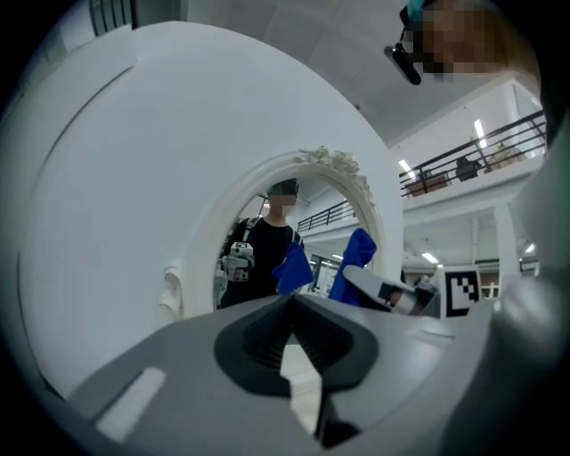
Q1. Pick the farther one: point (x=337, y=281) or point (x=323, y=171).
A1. Point (x=323, y=171), I'd say.

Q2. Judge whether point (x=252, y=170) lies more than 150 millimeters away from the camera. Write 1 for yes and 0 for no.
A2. 1

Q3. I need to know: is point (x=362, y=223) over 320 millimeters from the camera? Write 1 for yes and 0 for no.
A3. 1

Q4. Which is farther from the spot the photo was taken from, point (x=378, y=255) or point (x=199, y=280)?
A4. Point (x=378, y=255) is further.

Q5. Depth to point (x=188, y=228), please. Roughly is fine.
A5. It's about 217 millimeters away.

